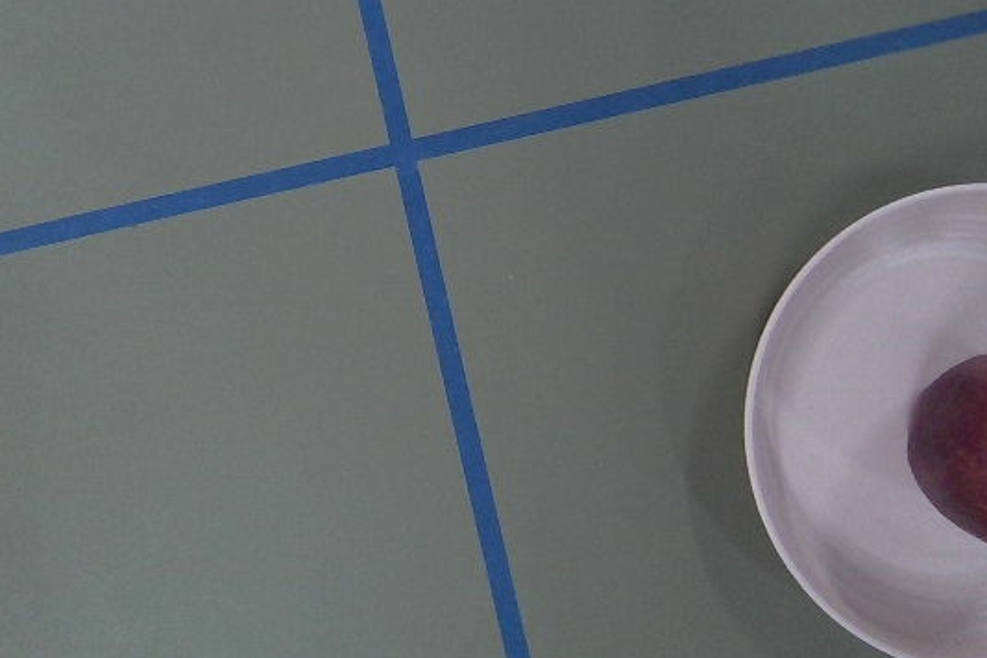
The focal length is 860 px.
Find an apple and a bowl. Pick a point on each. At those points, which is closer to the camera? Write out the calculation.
Apple: pixel (965, 424), depth ≈ 32.1 cm
Bowl: pixel (912, 291), depth ≈ 36.9 cm
Compare the depths: 32.1 < 36.9
Closer to the camera: apple
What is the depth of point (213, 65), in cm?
38.2
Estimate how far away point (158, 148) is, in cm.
38.1
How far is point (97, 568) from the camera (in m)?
0.377
